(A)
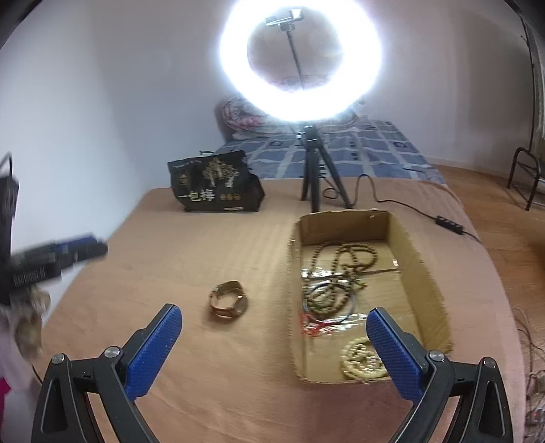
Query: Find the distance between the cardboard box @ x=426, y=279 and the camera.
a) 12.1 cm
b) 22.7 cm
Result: b
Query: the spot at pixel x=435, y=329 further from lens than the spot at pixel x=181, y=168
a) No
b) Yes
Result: a
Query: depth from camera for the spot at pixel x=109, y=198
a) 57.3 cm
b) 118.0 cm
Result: a
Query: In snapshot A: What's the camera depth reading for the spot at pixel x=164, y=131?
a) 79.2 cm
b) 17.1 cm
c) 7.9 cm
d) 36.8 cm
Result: a
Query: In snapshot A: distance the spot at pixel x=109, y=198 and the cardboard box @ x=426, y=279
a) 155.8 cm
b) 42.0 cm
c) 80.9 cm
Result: c
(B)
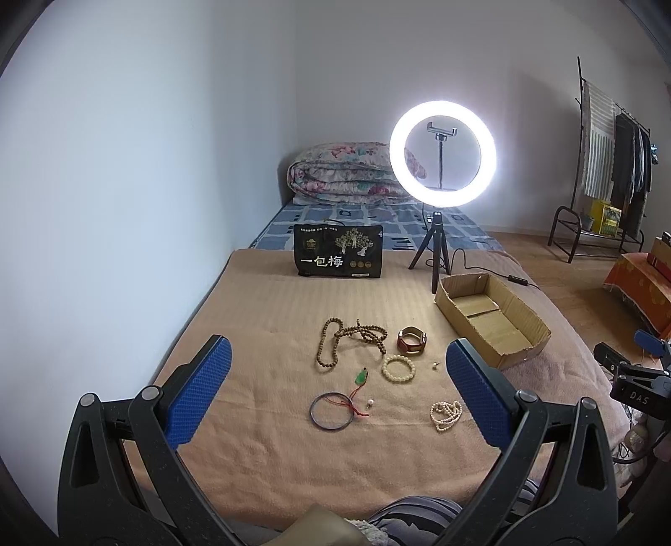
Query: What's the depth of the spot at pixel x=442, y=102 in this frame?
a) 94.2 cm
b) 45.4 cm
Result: b
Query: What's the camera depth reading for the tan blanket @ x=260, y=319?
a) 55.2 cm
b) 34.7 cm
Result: a
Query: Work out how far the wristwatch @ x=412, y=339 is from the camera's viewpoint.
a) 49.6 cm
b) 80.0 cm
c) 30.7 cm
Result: a
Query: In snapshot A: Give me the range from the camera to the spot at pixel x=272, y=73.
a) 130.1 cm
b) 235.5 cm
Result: a
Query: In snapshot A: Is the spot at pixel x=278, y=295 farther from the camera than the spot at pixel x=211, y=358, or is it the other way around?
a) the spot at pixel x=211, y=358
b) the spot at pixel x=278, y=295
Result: b
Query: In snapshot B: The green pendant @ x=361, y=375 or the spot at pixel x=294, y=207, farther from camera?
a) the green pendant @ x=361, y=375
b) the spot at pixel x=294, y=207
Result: b
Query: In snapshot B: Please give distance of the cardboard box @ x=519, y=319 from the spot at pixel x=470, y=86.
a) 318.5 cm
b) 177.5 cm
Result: b
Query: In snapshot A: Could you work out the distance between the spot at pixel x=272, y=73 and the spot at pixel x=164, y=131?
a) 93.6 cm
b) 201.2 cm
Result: a
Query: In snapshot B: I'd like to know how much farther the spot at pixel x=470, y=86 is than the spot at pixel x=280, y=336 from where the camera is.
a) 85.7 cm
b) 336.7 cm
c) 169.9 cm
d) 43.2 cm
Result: a
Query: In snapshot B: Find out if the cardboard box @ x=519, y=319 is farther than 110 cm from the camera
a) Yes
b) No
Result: b
